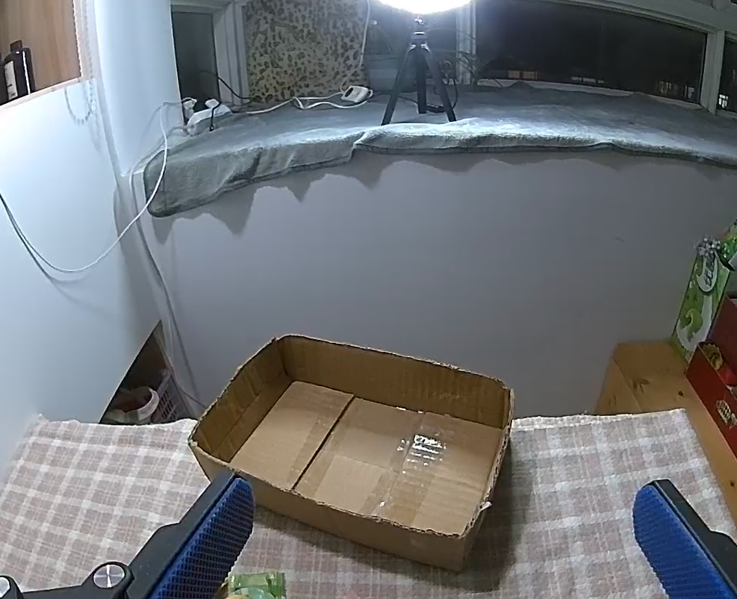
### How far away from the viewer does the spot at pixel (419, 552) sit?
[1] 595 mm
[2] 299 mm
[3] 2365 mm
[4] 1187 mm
2

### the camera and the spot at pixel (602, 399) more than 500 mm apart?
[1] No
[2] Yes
2

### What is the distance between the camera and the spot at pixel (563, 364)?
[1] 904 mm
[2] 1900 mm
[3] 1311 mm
1

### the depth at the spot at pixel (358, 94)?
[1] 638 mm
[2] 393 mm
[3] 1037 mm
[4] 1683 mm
3

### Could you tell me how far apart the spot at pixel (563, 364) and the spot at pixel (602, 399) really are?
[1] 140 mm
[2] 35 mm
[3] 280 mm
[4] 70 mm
1

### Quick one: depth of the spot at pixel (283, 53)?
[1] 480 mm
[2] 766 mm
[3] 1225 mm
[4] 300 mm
3

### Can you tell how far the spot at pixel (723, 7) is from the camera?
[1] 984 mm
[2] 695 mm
1

